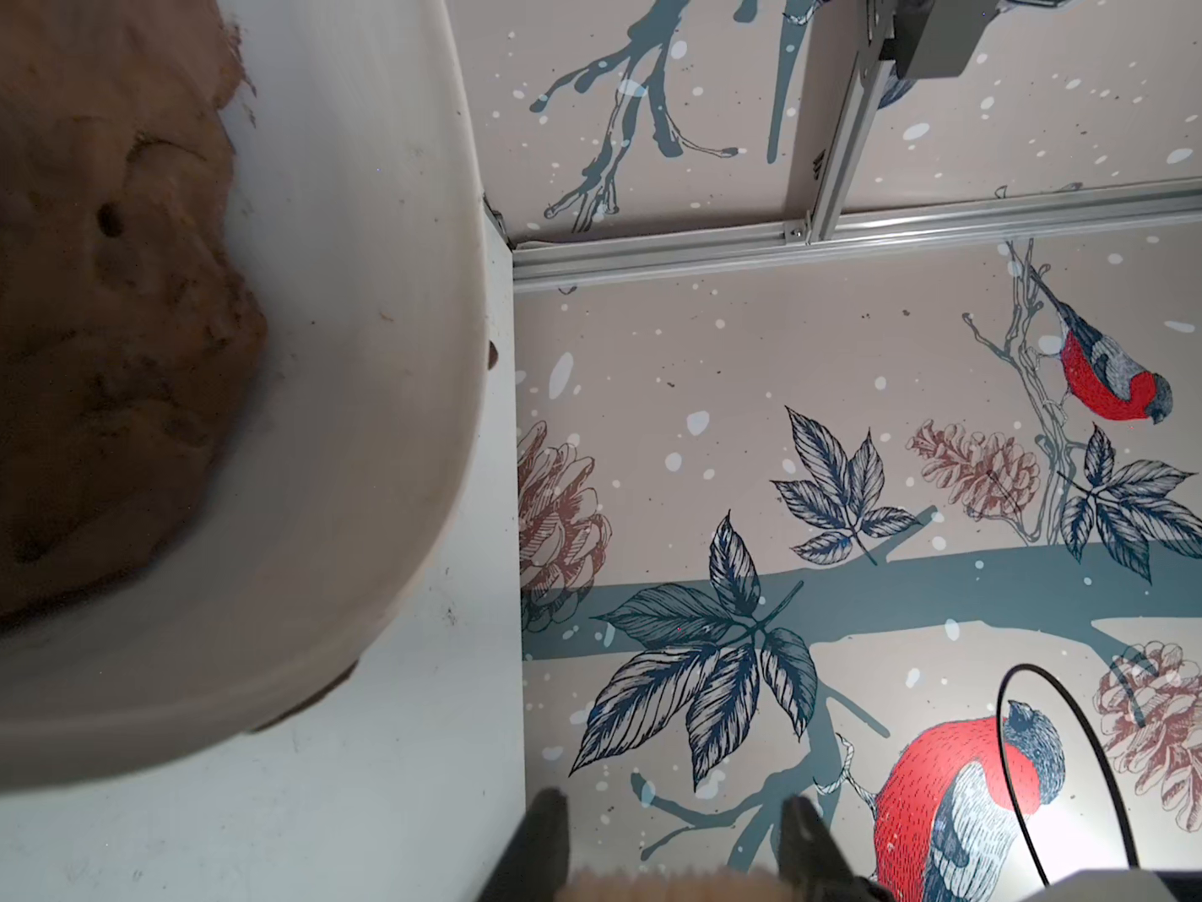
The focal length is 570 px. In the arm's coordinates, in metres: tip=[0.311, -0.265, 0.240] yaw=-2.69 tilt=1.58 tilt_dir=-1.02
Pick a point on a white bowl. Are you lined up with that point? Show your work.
White bowl: at (381, 311)
Where the gripper would land if lowered straight down: (678, 817)
Gap right in the picture ≈ -0.077 m
Gap up in the picture ≈ 0.111 m
Picture right, in the arm's axes = (cos(yaw), sin(yaw)) = (cos(-2.69), sin(-2.69)) = (-0.900, -0.436)
Picture up, in the arm's axes = (-sin(yaw), cos(yaw)) = (0.436, -0.900)
Move = gap right × picture right + gap up × picture up = -0.077 × (-0.900, -0.436) + 0.111 × (0.436, -0.900) = (0.118, -0.066) m
New position = tip + move = (0.311, -0.265) + (0.118, -0.066) = (0.429, -0.331) m
Distance to move = √(0.118² + (-0.066)²) = 0.135 m
Lined up (within 0.02 m)? 0.135 ≥ 0.02, so no
